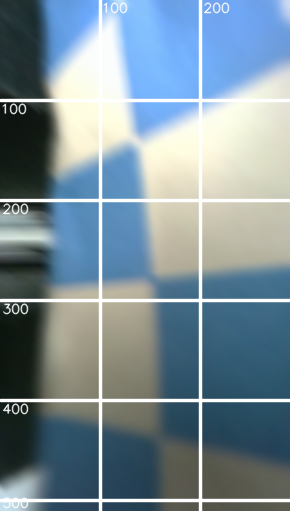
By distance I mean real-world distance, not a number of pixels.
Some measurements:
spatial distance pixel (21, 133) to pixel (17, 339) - 0.03 meters
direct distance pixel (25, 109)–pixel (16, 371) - 0.03 meters
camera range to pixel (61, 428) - 0.03 meters
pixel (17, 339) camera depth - 0.03 meters
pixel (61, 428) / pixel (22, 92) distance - 0.04 meters
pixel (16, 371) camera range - 0.03 meters
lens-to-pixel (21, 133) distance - 0.04 meters
